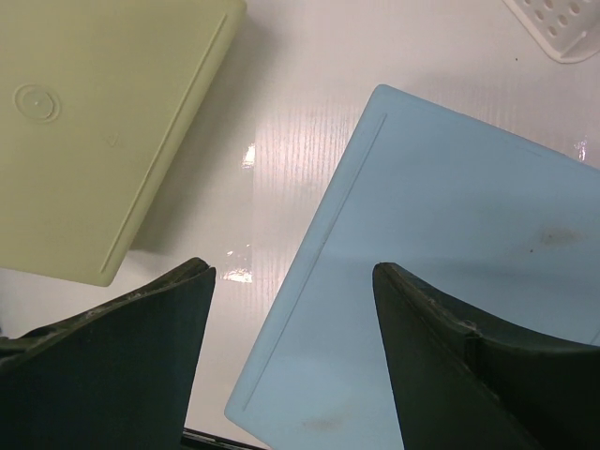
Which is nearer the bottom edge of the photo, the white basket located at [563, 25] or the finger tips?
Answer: The finger tips are closer to the bottom edge than the white basket located at [563, 25].
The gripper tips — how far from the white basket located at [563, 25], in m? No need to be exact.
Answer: 0.25 meters in a straight line.
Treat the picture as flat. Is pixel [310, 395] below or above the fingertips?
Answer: In the picture, pixel [310, 395] is below the fingertips.
